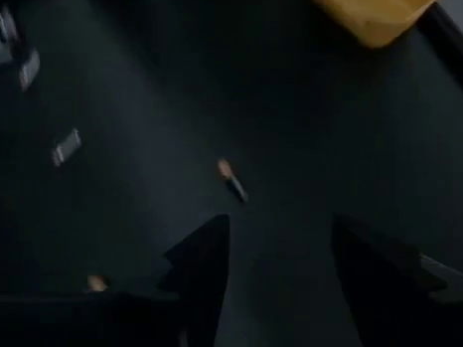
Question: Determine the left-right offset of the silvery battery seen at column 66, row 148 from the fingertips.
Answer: Approximately 9.0 inches left.

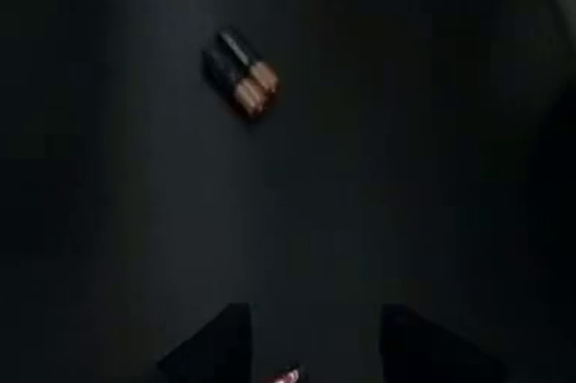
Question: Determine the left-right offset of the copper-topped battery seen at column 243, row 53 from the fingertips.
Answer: Approximately 0.9 inches left.

